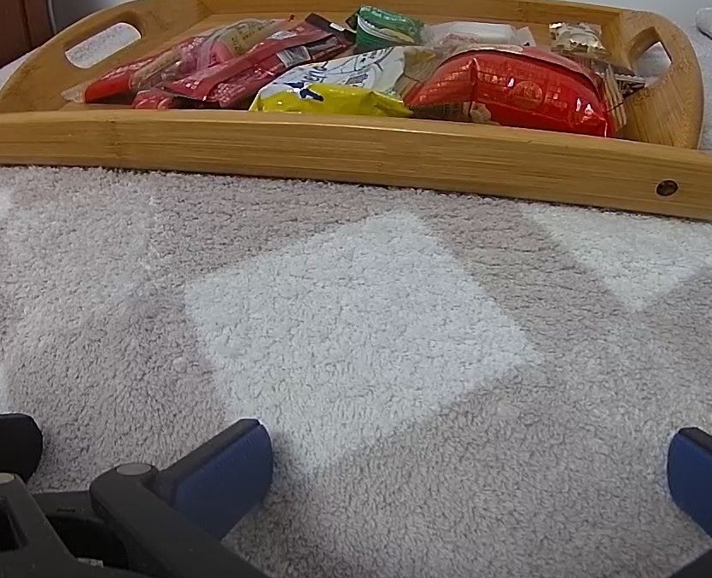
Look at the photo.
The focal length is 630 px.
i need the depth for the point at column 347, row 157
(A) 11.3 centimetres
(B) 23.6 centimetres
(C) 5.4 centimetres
(B)
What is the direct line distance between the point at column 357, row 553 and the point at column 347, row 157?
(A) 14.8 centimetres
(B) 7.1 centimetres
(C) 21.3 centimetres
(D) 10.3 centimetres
(A)
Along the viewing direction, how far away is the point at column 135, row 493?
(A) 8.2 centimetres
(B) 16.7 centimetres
(A)
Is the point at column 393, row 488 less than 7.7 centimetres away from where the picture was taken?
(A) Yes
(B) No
(B)
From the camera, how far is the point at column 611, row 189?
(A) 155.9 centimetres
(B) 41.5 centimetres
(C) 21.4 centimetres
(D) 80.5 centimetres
(C)
